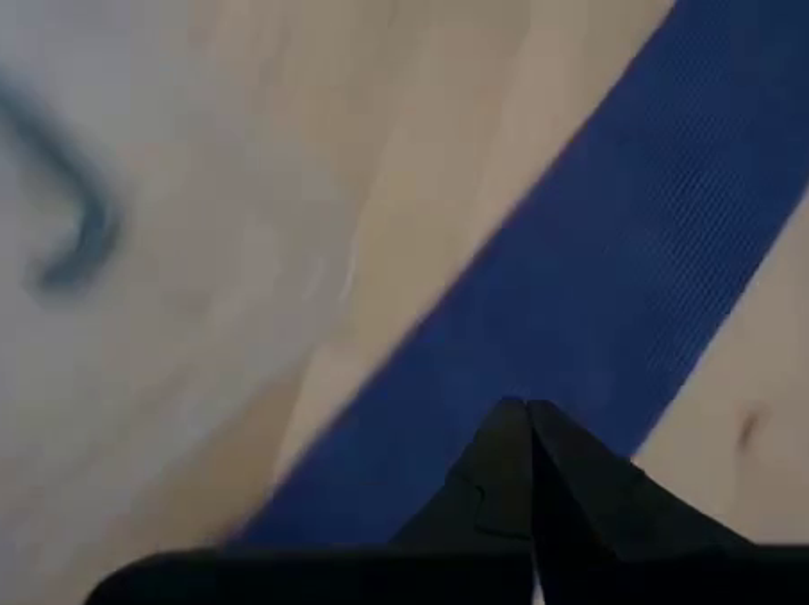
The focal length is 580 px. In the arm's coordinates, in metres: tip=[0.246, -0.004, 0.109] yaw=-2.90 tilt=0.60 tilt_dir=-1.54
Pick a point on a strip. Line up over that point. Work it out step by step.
Strip: at (688, 268)
Spot straight below the gripper: (463, 447)
Offset right in the image ≈ 0.093 m
Offset up in the image ≈ 0.073 m
Image right, in the arm's axes = (cos(yaw), sin(yaw)) = (cos(-2.90), sin(-2.90)) = (-0.971, -0.239)
Image up, in the arm's axes = (-sin(yaw), cos(yaw)) = (0.239, -0.971)
Move = offset right × image right + offset up × image up = 0.093 × (-0.971, -0.239) + 0.073 × (0.239, -0.971) = (-0.073, -0.093) m
Target = tip + move = (0.246, -0.004) + (-0.073, -0.093) = (0.173, -0.097) m
Distance to move = √((-0.073)² + (-0.093)²) = 0.118 m
Lined up already (within 0.02 m)? 0.118 ≥ 0.02, so no
